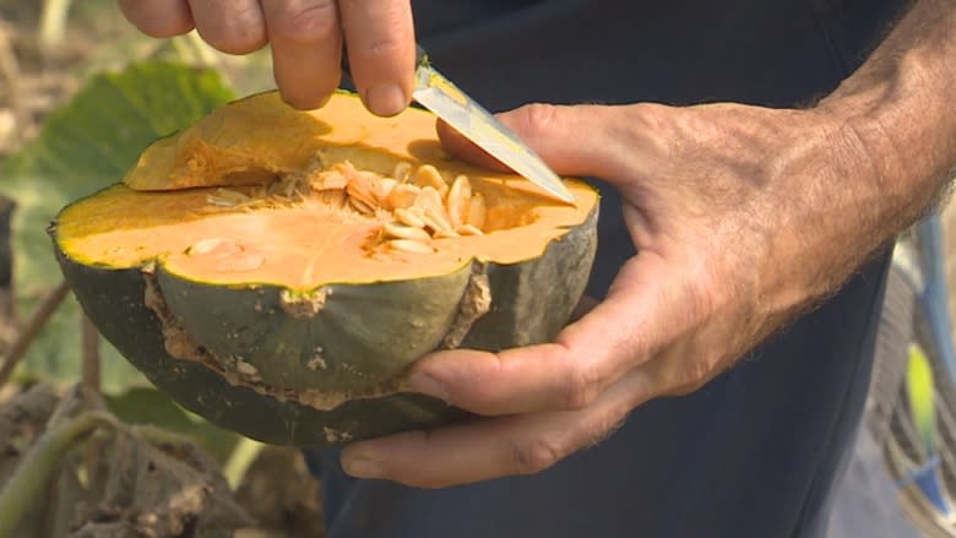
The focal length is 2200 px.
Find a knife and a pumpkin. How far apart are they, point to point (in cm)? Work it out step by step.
Knife: pixel (477, 126), depth ~ 72.9 cm
Pumpkin: pixel (319, 266), depth ~ 69.0 cm
Offset in the image plane ~ 6.8 cm
Depth offset = 72.9 - 69.0 = 3.9 cm
Total distance = sqrt(offset in the image plane**2 + depth offset**2) = sqrt(6.8**2 + 3.9**2) = 7.8 cm
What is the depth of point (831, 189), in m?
0.786
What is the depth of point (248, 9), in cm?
69.5
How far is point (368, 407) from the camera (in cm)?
71.9
